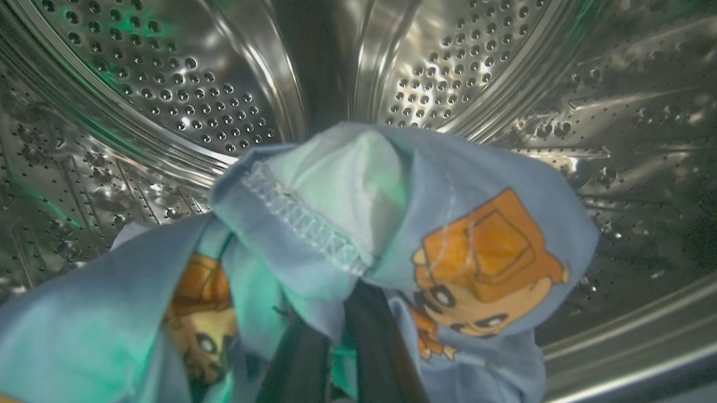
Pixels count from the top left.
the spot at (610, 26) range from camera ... 8.7 inches
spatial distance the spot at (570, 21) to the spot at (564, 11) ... 0.4 inches
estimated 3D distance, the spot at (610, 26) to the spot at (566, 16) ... 1.4 inches
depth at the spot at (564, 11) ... 9.6 inches
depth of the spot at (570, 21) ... 9.5 inches
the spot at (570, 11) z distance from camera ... 9.4 inches
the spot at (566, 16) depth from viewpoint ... 9.6 inches
